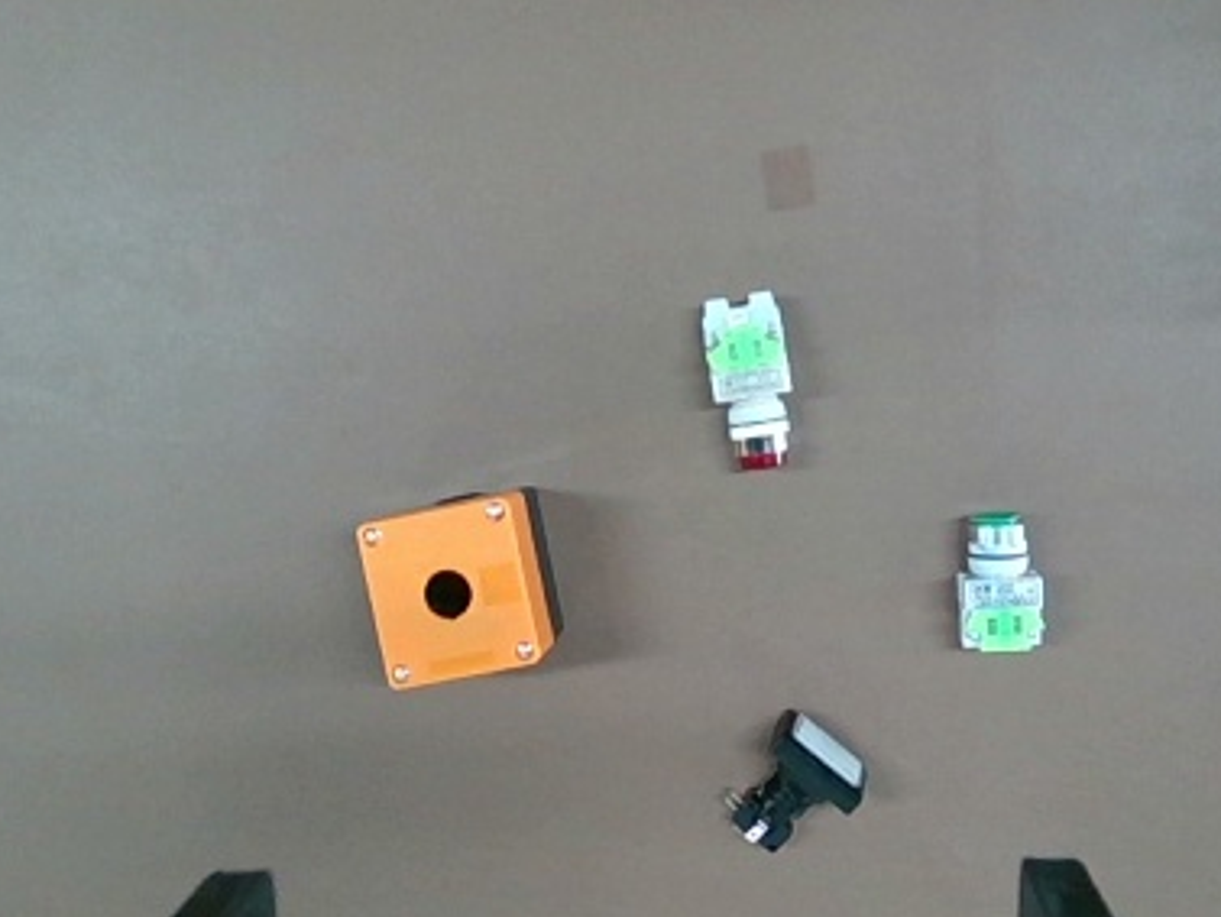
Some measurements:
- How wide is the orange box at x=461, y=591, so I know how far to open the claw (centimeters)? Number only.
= 7.9
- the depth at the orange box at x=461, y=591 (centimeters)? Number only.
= 56.6
